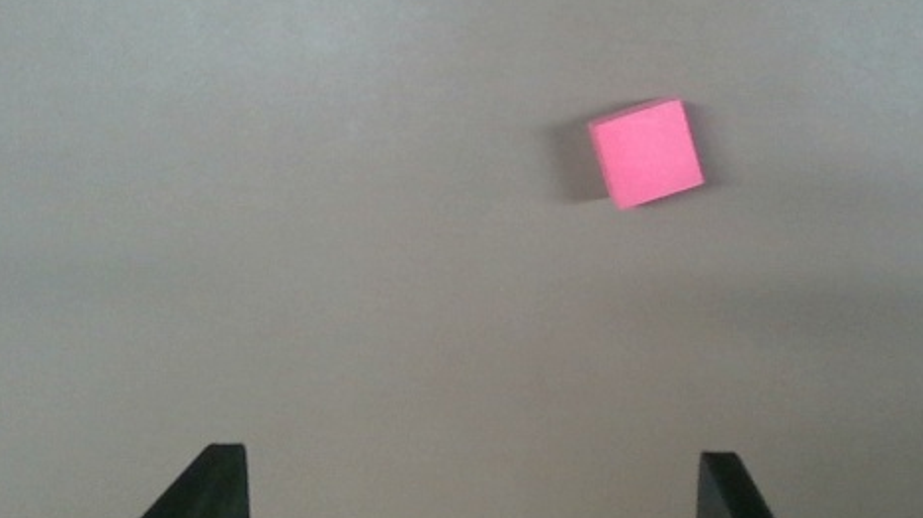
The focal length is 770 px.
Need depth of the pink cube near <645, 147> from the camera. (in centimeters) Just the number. 50.7
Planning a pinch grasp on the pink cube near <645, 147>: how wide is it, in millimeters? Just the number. 62
